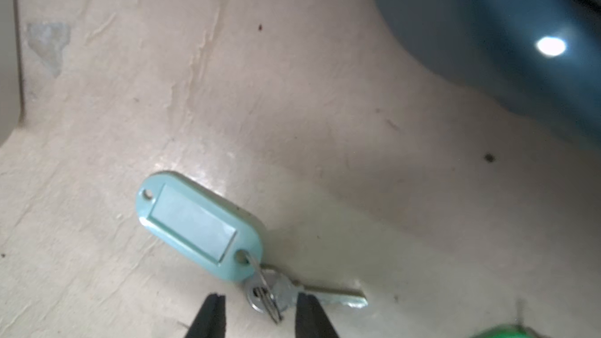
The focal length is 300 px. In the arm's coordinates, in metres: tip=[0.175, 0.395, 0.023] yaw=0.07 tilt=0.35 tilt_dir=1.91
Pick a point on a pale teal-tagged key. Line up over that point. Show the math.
Pale teal-tagged key: pixel (189, 216)
Where the gripper would land: (265, 289)
Error right in the image ≈ -0.026 m
Error up in the image ≈ 0.026 m
Image right, in the arm's axes = (cos(yaw), sin(yaw)) = (cos(0.07), sin(0.07)) = (0.998, 0.070)
Image up, in the arm's axes = (-sin(yaw), cos(yaw)) = (-0.070, 0.998)
Move = error right × image right + error up × image up = -0.026 × (0.998, 0.070) + 0.026 × (-0.070, 0.998) = (-0.028, 0.024) m
New position = tip + move = (0.175, 0.395) + (-0.028, 0.024) = (0.147, 0.419) m
Distance to move = √((-0.028)² + 0.024²) = 0.037 m
Lined up before the move (within 0.02 m)? 0.037 ≥ 0.02, so no
